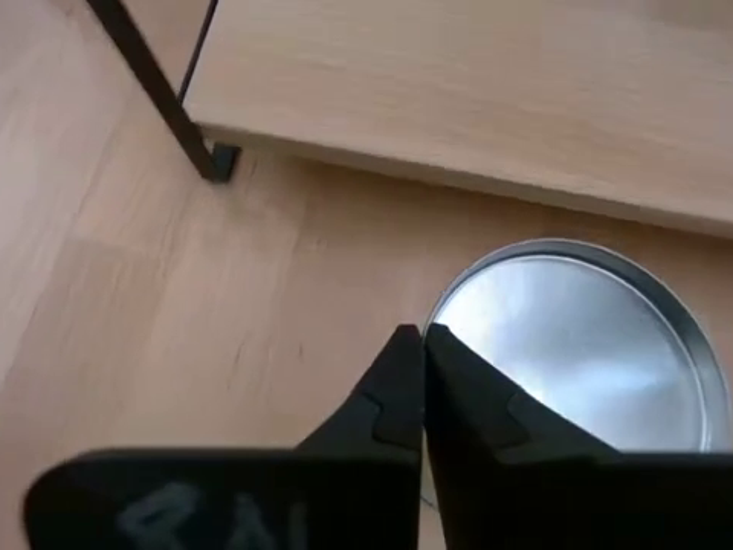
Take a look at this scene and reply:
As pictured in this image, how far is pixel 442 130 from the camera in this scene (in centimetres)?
18.9

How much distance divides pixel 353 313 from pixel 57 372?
0.116m

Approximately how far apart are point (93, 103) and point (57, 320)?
0.103 m

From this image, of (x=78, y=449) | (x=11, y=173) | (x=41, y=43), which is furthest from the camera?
(x=41, y=43)

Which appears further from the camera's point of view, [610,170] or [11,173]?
[11,173]

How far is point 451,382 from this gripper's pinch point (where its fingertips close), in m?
0.030

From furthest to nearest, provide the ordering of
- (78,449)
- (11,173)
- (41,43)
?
(41,43)
(11,173)
(78,449)

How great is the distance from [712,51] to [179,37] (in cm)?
24.7

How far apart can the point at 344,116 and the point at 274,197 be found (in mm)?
54

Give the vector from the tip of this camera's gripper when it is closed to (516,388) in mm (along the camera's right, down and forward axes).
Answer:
(11, -1, -32)

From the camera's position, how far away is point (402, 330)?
0.106 meters

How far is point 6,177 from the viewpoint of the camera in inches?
8.45

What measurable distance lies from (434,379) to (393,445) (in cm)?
2.6

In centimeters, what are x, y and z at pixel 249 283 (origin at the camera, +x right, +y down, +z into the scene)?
(-4.8, 0.3, 20.8)

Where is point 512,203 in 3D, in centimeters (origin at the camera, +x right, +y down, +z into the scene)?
(6.8, -3.3, 23.2)

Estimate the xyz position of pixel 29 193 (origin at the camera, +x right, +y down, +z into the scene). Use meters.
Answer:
(-0.144, -0.035, 0.213)

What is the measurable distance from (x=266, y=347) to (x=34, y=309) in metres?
0.093

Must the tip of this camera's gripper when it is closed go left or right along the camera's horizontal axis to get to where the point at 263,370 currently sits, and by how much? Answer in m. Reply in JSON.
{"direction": "left", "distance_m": 0.052}

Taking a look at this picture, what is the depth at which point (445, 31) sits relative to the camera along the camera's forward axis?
0.676 ft

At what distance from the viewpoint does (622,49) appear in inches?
8.33

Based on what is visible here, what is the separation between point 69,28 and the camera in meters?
0.243

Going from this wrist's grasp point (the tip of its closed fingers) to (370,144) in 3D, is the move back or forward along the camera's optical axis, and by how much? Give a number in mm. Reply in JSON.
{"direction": "forward", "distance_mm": 75}

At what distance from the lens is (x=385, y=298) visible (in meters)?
0.211

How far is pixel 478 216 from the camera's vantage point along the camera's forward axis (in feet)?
0.749

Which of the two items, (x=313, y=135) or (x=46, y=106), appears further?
(x=46, y=106)

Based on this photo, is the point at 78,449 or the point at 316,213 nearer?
the point at 78,449

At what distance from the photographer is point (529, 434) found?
0.205 feet
